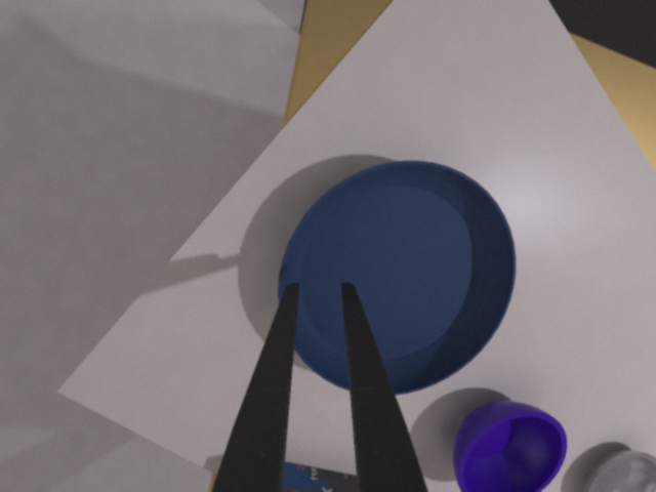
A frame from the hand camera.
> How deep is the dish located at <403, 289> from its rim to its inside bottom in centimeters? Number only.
1.7
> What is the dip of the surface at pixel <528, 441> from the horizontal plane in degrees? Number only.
51
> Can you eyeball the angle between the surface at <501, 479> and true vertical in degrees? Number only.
31
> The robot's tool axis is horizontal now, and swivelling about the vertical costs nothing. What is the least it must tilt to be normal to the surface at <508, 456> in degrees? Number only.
42
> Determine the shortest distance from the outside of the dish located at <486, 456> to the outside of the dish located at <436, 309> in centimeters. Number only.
4.3
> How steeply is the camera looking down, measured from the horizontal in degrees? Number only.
73
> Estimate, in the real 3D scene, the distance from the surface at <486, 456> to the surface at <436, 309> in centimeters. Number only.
13.5
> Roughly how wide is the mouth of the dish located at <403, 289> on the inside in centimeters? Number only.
12.9
